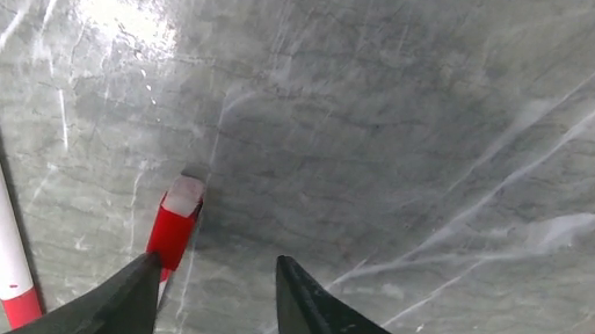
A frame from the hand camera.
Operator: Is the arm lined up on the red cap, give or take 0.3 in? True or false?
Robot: False.
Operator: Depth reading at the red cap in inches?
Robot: 5.6 in.
